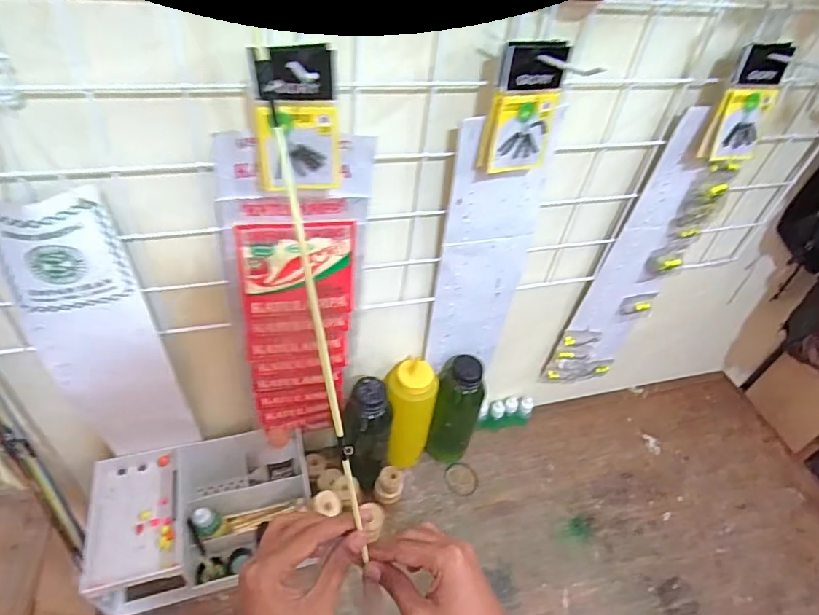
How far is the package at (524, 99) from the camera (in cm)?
39.8
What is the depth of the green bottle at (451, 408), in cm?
69.0
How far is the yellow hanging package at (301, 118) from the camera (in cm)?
34.0
